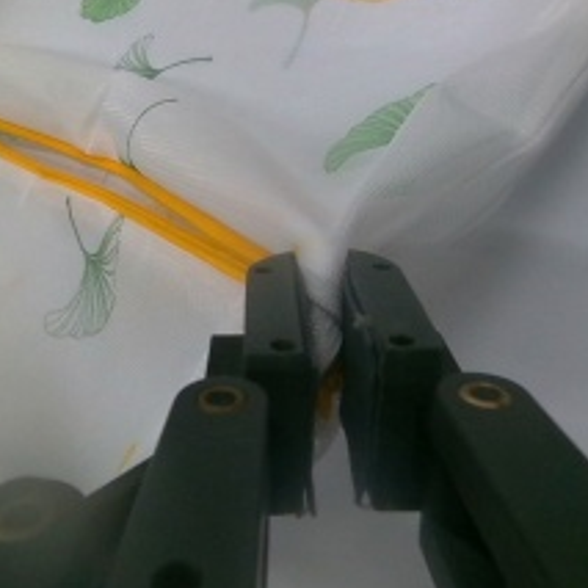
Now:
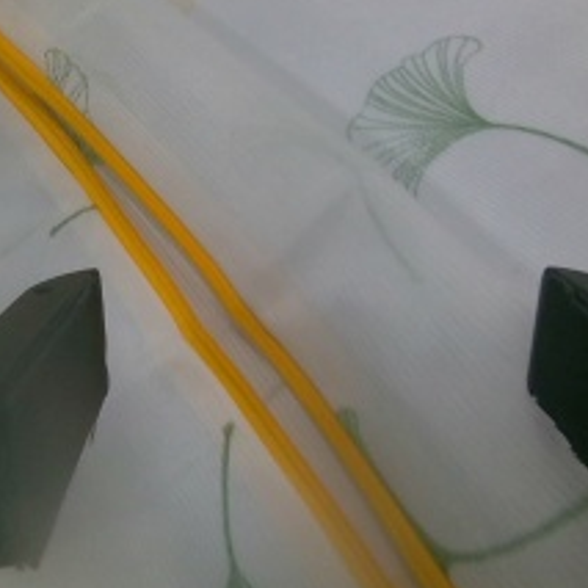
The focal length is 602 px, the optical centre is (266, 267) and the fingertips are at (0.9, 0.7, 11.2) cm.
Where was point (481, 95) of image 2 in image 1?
[155, 59]
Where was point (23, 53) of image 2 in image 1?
out of view
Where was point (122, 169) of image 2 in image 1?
[3, 127]
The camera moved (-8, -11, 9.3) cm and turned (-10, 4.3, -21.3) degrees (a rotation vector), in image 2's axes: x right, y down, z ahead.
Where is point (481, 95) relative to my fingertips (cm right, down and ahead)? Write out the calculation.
Same point in image 1: (155, 59)
Lens distortion: small
With the camera's turn undone = (155, 59) rotated by (10, -4.3, 21.3) degrees = (210, -107)
Shift in x = 210 - 481 = -271 px
Pixels from centre = 210 - 266 = -56 px
Depth = (focal length * move right - pixels from centre * move ahead) / shift = (602 * (-8) - (-56) * 9.3) / (-271) = (-4816 - (-520.8)) / (-271) = -4295.2 / (-271) = 15.8 cm
Right of the camera = (x - centre x) * depth / focal length = (481 - 266) * 15.8 / 602 = 5.6 cm
Down from the camera = (y - centre y) * depth / focal length = (95 - 267) * 15.8 / 602 = -4.5 cm
From the fingertips = (right, down, depth) - fingertips = (5.6, -4.5, 15.8) - (0.9, 0.7, 11.2) = (4.7, -5.2, 4.6) cm
Between the fingers? no
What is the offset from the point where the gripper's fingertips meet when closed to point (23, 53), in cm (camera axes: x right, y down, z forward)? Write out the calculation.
Same point in image 1: out of view, so can't triangulate
Depth by eye ~ 18.8 cm
Right of the camera = (x - centre x) * depth / focal length = (23 - 266) * 18.8 / 602 = -7.6 cm
Down from the camera = (y - centre y) * depth / focal length = (53 - 267) * 18.8 / 602 = -6.7 cm
From the fingertips = (right, down, depth) - fingertips = (-7.6, -6.7, 18.8) - (0.9, 0.7, 11.2) = (-8.5, -7.4, 7.6) cm
Between the fingers? no
